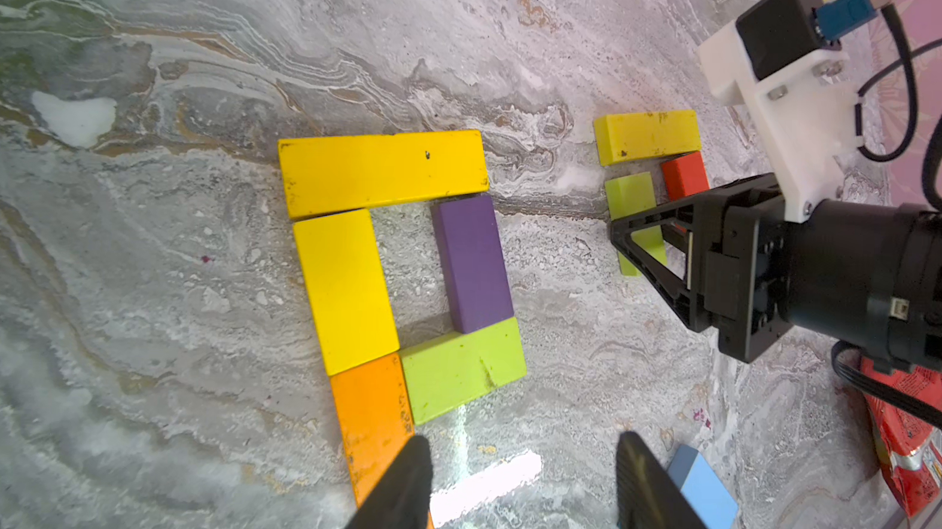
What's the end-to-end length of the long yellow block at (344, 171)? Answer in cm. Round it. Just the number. 9
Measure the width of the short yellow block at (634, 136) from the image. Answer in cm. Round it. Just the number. 3
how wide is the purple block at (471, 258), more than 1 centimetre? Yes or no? Yes.
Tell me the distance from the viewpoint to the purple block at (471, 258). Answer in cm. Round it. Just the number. 20
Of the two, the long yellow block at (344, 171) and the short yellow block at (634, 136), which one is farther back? short yellow block
